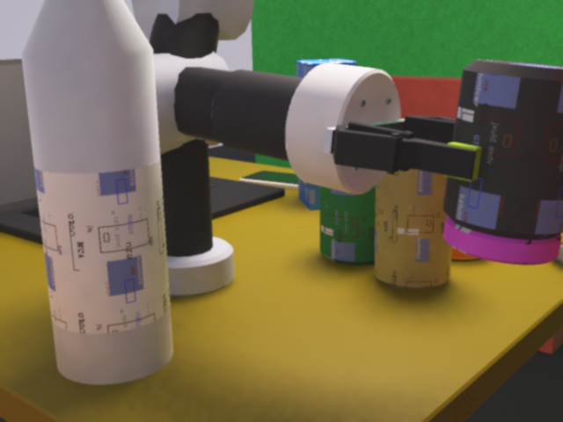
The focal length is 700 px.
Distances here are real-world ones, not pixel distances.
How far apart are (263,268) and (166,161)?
0.538ft

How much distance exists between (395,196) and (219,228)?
306 mm

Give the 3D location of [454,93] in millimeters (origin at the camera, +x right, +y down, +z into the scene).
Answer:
(624, -424, 2521)

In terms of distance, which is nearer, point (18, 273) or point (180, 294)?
point (180, 294)

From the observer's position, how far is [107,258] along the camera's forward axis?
18.86 inches

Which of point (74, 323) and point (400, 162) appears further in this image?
point (74, 323)

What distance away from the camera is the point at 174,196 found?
65.1 cm

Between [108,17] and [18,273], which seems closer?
[108,17]

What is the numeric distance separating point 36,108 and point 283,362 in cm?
25.4

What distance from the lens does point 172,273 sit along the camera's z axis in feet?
2.133

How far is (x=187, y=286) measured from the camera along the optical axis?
25.74 inches

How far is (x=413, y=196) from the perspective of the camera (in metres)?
0.634

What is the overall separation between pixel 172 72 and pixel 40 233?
38.4 centimetres

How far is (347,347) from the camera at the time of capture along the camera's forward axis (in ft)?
1.807

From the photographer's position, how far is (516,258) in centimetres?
39.3

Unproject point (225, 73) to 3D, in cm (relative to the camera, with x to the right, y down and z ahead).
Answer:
(-4.2, -10.4, 52.5)

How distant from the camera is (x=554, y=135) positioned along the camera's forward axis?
373mm
